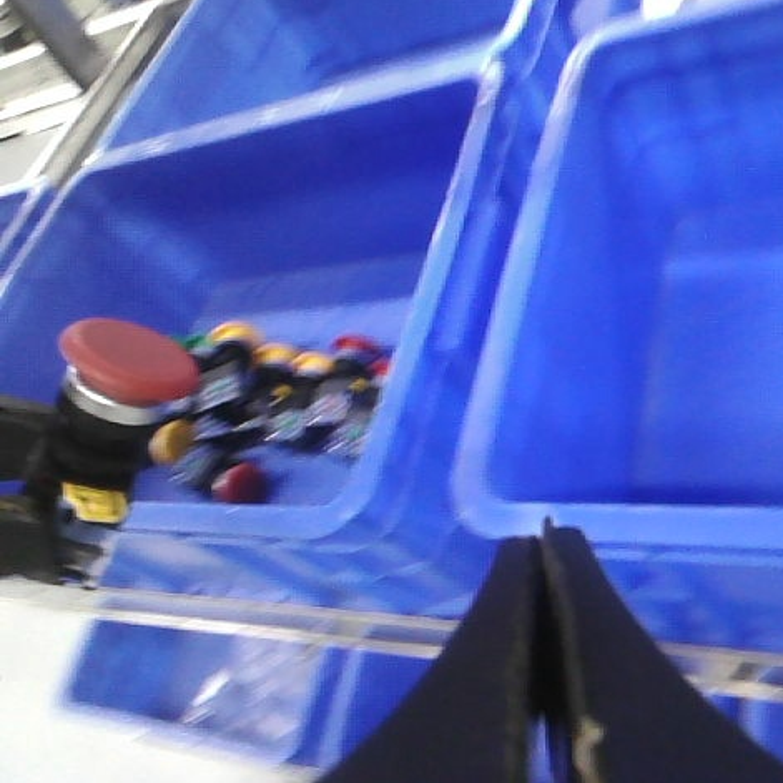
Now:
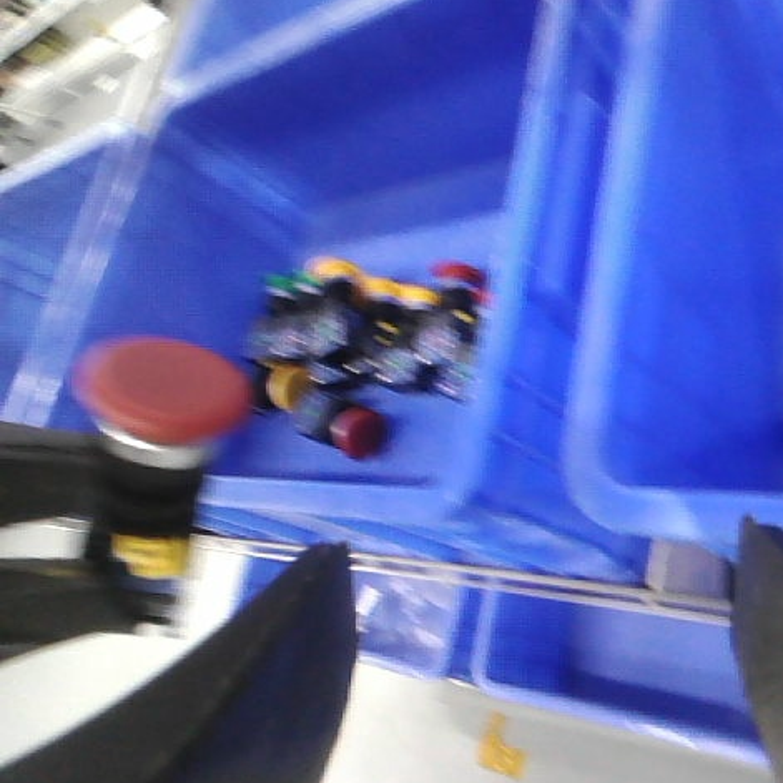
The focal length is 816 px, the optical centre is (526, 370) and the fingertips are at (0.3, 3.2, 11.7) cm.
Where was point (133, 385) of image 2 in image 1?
[104, 351]
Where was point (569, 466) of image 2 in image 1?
[456, 486]
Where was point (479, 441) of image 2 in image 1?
[375, 465]
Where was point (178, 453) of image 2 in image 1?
[134, 410]
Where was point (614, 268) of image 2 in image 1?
[507, 327]
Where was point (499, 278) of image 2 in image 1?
[400, 338]
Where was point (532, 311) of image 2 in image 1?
[431, 368]
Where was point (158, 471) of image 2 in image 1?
[113, 425]
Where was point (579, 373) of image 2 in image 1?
[471, 404]
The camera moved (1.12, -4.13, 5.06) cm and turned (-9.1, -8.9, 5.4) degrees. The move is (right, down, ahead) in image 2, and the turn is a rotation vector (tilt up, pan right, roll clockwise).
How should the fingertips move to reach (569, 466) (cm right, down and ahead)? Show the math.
In image 1: (456, 486)
Lens distortion: small
With the camera's turn undone = (456, 486) rotated by (9.1, 8.9, -5.4) degrees = (588, 356)
Disparity in y = 356 - 466 = -110 px
Pixels from centre = 356 - 370 = -14 px
Depth = (focal length × move down - pixels from centre × move ahead) / disparity = (816 × (-4.13) - (-14) × 5.06) / (-110) = (-3370.08 - (-70.84)) / (-110) = -3299.24 / (-110) = 30.0 cm
Right of the camera = (x - centre x) × depth / focal length = (569 - 526) × 30.0 / 816 = 1.6 cm
Down from the camera = (y - centre y) × depth / focal length = (466 - 370) × 30.0 / 816 = 3.5 cm
Offset = (right, down, depth) - fingertips = (1.6, 3.5, 30.0) - (0.3, 3.2, 11.7) = (1.3, 0.3, 18.3) cm
Would closing now pinch that exact spot? no
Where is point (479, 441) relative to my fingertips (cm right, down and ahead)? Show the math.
In image 1: (375, 465)
Lens distortion: small
With the camera's turn undone = (375, 465) rotated by (9.1, 8.9, -5.4) degrees = (507, 342)
Disparity in y = 342 - 441 = -99 px
Pixels from centre = 342 - 370 = -28 px
Depth = (focal length × move down - pixels from centre × move ahead) / disparity = (816 × (-4.13) - (-28) × 5.06) / (-99) = (-3370.08 - (-141.68)) / (-99) = -3228.4 / (-99) = 32.6 cm
Right of the camera = (x - centre x) × depth / focal length = (479 - 526) × 32.6 / 816 = -1.9 cm
Down from the camera = (y - centre y) × depth / focal length = (441 - 370) × 32.6 / 816 = 2.8 cm
Offset = (right, down, depth) - fingertips = (-1.9, 2.8, 32.6) - (0.3, 3.2, 11.7) = (-2.2, -0.4, 20.9) cm
Would closing now pinch that exact spot? no
